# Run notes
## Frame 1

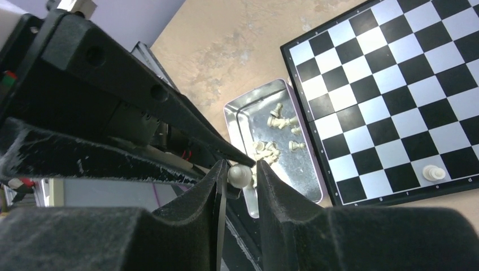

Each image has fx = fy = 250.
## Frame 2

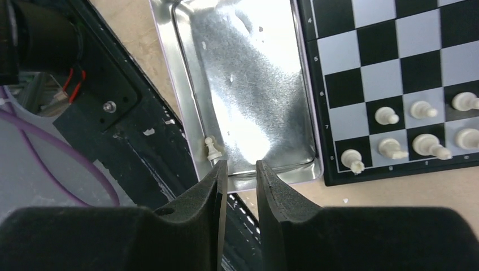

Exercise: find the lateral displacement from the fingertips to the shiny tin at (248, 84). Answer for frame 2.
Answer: 6 mm right
